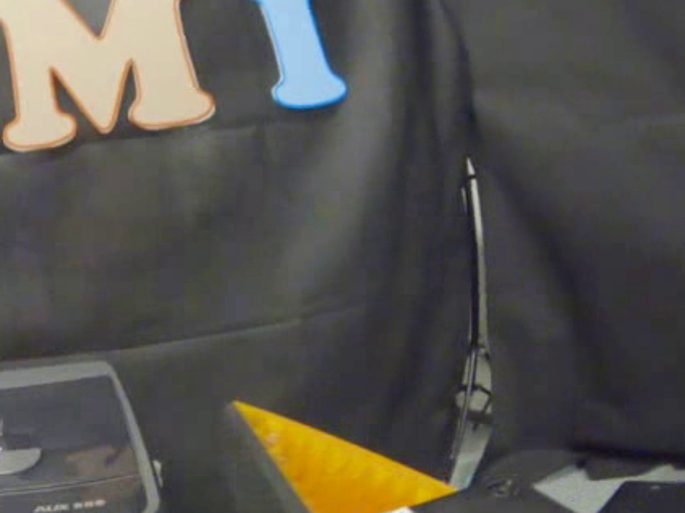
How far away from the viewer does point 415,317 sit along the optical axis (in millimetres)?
1036

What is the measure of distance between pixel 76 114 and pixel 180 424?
1.919ft

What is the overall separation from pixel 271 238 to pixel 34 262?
0.374 meters

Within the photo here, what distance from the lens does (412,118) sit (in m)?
0.982

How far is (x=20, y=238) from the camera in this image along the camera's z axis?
2.168 ft

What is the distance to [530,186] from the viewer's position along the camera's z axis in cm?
102.1

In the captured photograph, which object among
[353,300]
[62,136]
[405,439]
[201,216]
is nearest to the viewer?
[62,136]

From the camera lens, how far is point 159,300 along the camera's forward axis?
76.8cm

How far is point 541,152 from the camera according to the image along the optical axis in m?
0.975

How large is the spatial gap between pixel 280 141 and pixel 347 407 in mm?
557

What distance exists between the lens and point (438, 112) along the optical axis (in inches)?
41.43

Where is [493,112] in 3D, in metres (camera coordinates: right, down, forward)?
(0.338, -0.313, 1.049)

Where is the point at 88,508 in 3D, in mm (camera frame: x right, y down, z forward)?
(-157, 218, 316)

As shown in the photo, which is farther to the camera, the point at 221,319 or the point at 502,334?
the point at 502,334

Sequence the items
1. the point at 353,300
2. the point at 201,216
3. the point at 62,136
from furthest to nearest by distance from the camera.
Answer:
the point at 353,300
the point at 201,216
the point at 62,136

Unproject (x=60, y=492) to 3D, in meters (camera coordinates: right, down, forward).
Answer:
(-0.187, 0.216, 0.328)

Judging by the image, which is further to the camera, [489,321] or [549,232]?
[489,321]

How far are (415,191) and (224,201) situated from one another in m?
0.385

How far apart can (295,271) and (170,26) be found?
491 mm

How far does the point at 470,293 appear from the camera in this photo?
1.151 metres

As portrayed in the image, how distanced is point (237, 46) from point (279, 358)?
592 mm

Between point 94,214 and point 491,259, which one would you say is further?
point 491,259

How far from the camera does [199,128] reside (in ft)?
2.538
